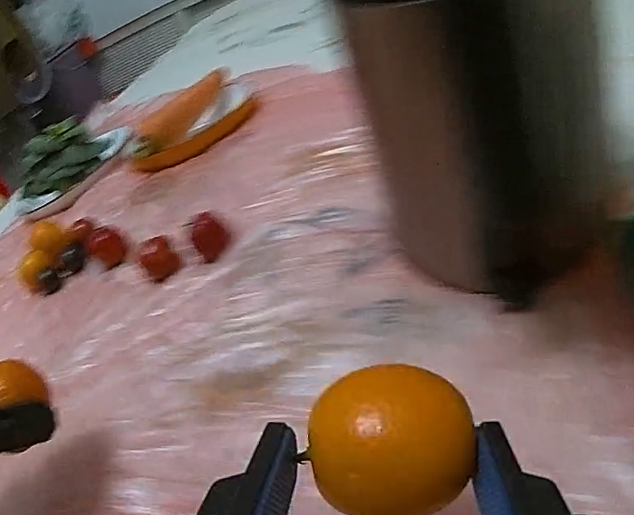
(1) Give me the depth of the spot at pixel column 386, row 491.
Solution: 95 millimetres
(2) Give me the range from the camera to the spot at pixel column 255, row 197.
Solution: 382 millimetres
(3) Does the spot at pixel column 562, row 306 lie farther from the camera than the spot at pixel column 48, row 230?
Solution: no
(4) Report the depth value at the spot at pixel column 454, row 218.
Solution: 231 millimetres
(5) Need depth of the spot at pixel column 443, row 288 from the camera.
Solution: 257 millimetres
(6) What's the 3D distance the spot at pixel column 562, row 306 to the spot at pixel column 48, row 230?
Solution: 458 millimetres
